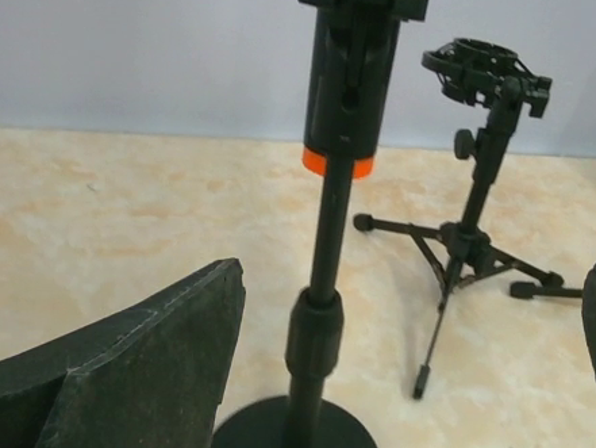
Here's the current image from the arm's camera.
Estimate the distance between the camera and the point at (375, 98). 196 mm.
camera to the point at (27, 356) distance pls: It's 97 mm away.
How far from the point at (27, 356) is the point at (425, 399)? Estimated: 344 mm.
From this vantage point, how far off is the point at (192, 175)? Its depth is about 589 mm.
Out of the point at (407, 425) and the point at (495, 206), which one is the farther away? I'd go with the point at (495, 206).
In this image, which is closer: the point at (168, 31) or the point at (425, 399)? The point at (425, 399) is closest.
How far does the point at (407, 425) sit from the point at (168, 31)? ~447 mm
